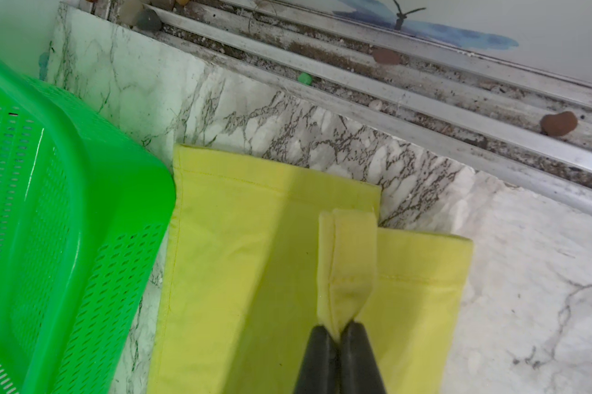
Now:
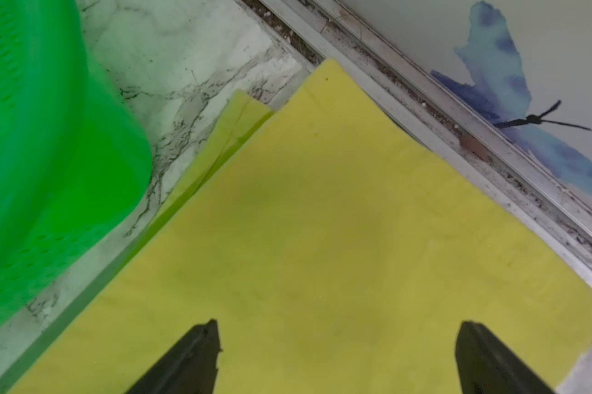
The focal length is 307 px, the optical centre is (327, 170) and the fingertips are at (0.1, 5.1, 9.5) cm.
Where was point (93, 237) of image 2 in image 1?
[158, 231]
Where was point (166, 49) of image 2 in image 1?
[153, 102]
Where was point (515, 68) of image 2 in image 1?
out of view
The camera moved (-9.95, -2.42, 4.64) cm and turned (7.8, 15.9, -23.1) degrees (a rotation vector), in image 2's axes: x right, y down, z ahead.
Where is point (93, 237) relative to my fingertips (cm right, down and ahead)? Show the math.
In image 1: (158, 231)
Lens distortion: small
Without the rotation = (158, 231) rotated by (-7.8, -15.9, 23.1) degrees = (-6, 183)
Shift in x = -6 − 93 = -99 px
Pixels from centre = -6 − 327 = -333 px
Depth = (focal length × move right − pixels from centre × move ahead) / shift = (307 × (-9.95) − (-333) × 4.64) / (-99) = (-3054.65 − (-1545.12)) / (-99) = -1509.53 / (-99) = 15.2 cm
Right of the camera ≈ -11.6 cm
Down from the camera ≈ 3.1 cm
Offset = (right, down, depth) − fingertips = (-11.6, 3.1, 15.2) − (0.1, 5.1, 9.5) = (-11.7, -2.0, 5.7) cm
Would closing now pinch that exact spot? no
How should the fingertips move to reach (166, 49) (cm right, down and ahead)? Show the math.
In image 1: (153, 102)
Lens distortion: small
Without the rotation = (153, 102) rotated by (-7.8, -15.9, 23.1) degrees = (73, 43)
Shift in x = 73 − 166 = -93 px
Pixels from centre = 73 − 327 = -254 px
Depth = (focal length × move right − pixels from centre × move ahead) / shift = (307 × (-9.95) − (-254) × 4.64) / (-93) = (-3054.65 − (-1178.56)) / (-93) = -1876.09 / (-93) = 20.2 cm
Right of the camera ≈ -10.6 cm
Down from the camera ≈ -7.4 cm
Offset = (right, down, depth) − fingertips = (-10.6, -7.4, 20.2) − (0.1, 5.1, 9.5) = (-10.7, -12.5, 10.7) cm
Would closing now pinch that exact spot? no
